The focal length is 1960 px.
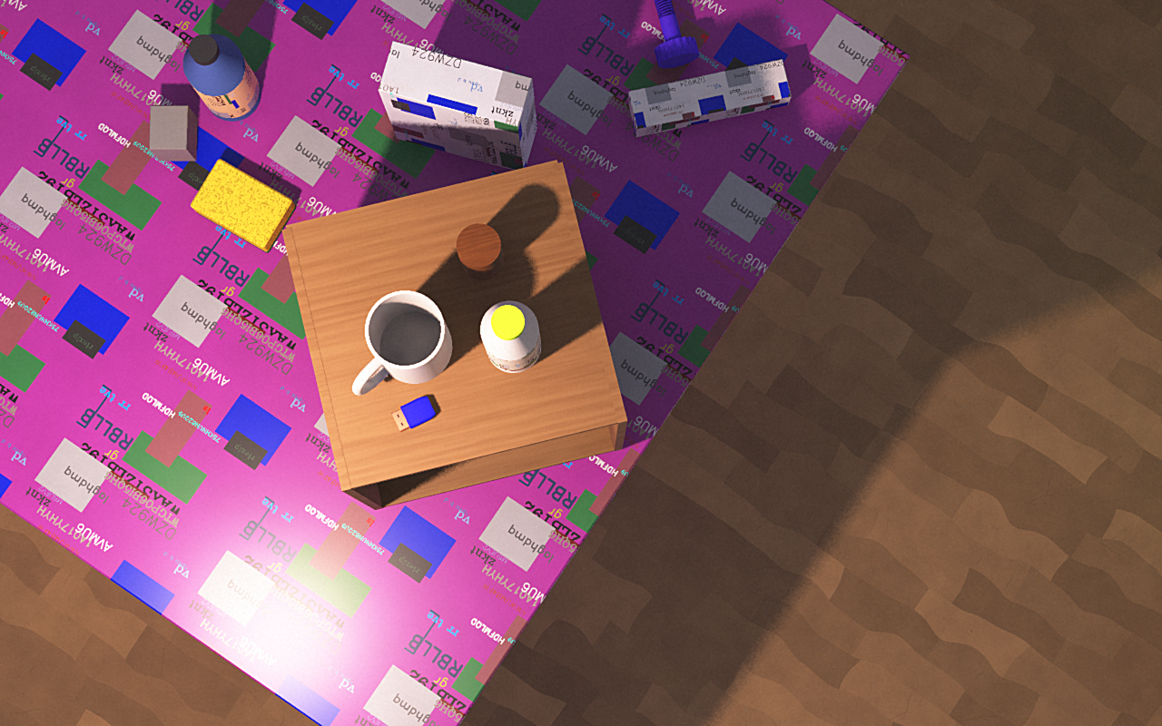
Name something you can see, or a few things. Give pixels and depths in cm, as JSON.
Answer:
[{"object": "box", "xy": [459, 106], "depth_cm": 201.6}, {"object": "mug", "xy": [404, 341], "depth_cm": 188.4}]

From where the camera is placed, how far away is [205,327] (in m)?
2.191

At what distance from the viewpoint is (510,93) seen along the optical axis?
6.619 ft

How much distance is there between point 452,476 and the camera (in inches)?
84.95

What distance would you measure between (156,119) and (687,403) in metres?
1.034

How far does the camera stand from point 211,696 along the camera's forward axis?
2.862m

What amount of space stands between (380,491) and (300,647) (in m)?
0.191

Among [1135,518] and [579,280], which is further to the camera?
[1135,518]

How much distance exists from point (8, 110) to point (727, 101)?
0.815 metres

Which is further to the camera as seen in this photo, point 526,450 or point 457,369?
point 526,450

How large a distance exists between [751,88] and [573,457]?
0.458 meters

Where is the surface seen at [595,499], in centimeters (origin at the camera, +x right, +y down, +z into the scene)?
(1.7, 15.1, 216.3)

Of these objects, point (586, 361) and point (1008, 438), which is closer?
point (586, 361)

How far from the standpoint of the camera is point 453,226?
6.245 feet

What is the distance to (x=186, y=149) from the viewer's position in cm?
216.2

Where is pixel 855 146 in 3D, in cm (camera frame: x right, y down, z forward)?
(41.7, -32.8, 297.1)

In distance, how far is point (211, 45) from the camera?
6.735 ft

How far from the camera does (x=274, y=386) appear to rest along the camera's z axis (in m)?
2.182
